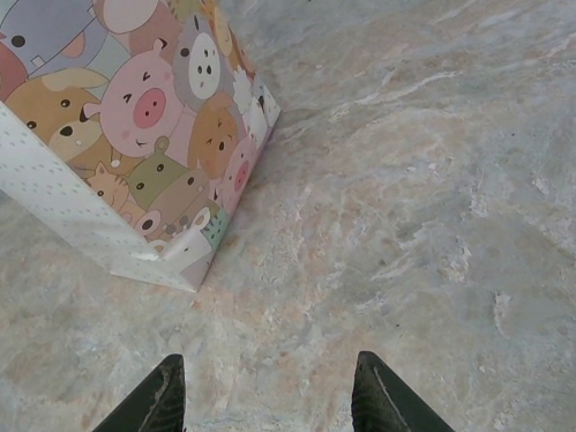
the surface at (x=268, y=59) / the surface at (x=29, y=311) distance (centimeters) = 38.2
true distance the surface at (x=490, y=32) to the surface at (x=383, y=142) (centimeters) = 14.4
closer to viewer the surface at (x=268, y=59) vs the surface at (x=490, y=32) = surface at (x=490, y=32)
